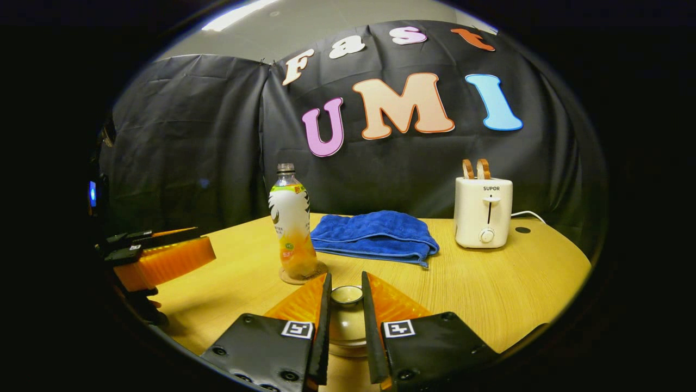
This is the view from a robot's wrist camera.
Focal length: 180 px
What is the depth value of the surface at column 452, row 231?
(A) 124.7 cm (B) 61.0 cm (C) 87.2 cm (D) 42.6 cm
D
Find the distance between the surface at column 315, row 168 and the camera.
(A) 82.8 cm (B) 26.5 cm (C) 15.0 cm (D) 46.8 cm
A
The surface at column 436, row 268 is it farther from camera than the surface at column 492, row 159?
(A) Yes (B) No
B
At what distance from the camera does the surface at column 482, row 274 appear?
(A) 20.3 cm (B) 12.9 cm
A
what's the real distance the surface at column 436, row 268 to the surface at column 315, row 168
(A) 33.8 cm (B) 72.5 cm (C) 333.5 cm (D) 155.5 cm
B
